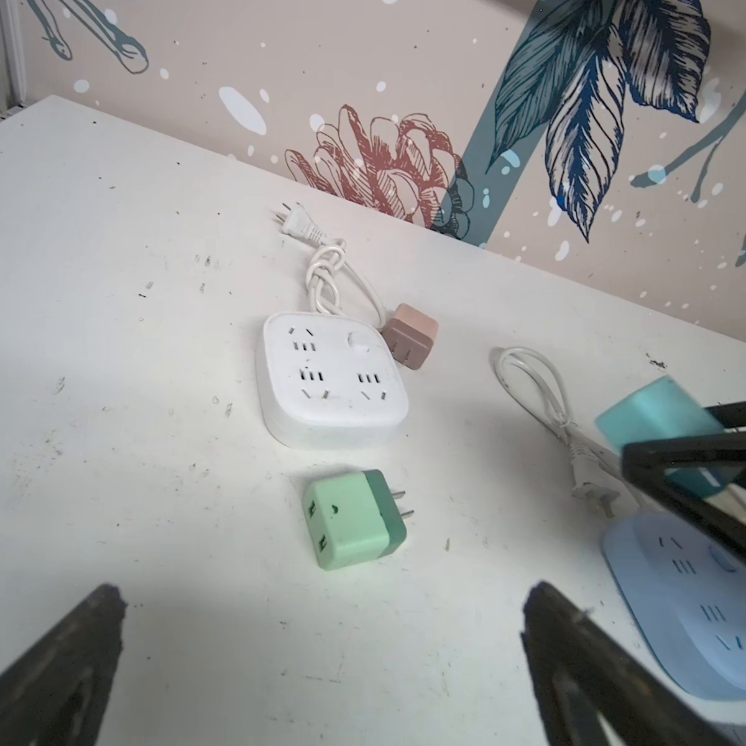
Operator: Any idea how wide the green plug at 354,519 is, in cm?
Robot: Close to 4.9 cm.
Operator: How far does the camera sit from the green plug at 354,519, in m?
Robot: Somewhere near 0.220 m.
